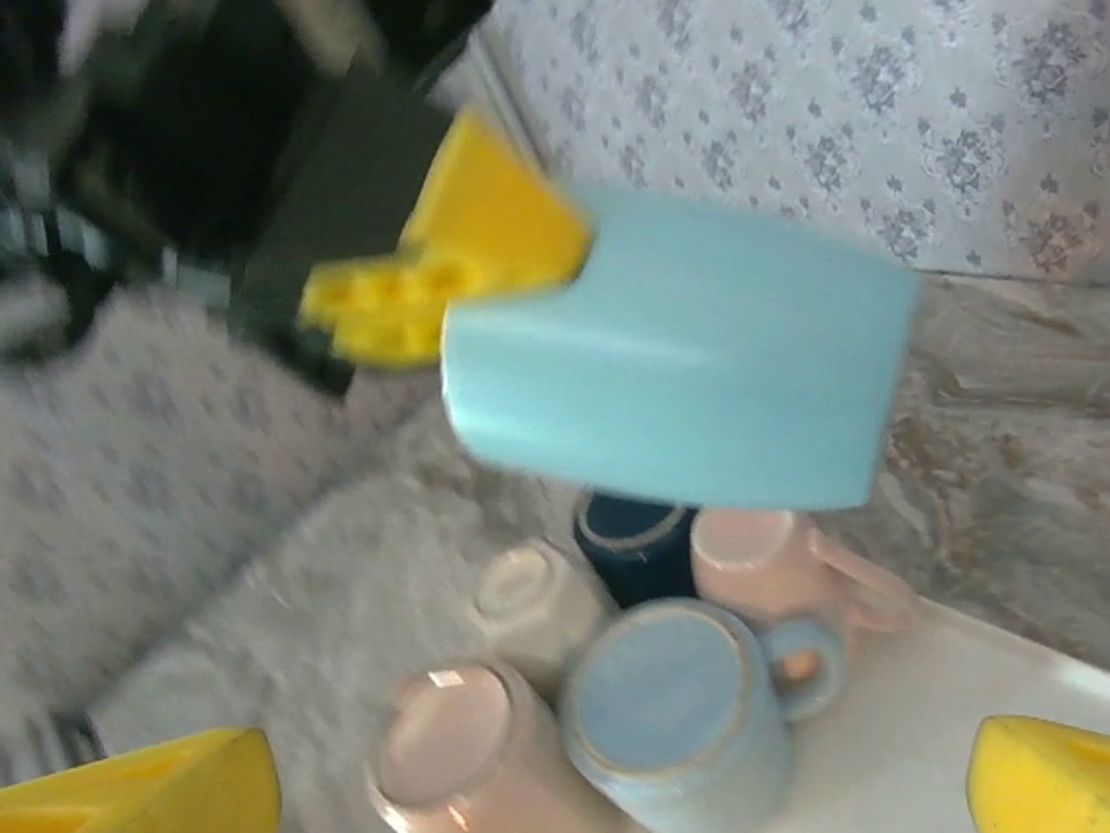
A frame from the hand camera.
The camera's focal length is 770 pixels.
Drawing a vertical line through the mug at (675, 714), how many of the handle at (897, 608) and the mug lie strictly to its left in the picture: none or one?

none

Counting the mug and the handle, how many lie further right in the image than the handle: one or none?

none

